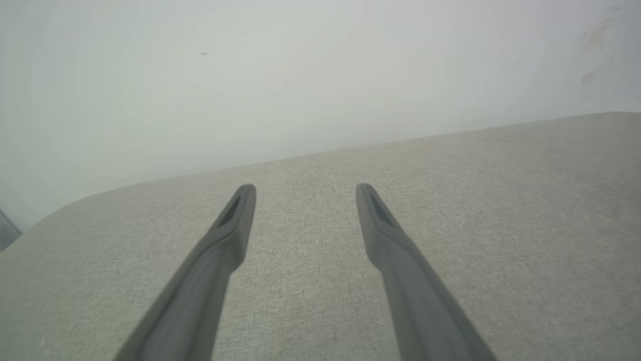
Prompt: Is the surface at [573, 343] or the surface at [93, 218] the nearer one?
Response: surface at [573, 343]

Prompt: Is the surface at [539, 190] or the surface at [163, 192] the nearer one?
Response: surface at [539, 190]

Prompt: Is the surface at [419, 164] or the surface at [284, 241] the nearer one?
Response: surface at [284, 241]

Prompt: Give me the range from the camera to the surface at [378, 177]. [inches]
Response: 12.6

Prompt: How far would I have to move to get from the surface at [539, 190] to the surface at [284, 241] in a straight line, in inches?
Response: 10.7

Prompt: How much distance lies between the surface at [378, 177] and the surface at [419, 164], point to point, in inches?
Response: 2.5

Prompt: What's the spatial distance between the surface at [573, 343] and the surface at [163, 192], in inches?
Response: 17.6

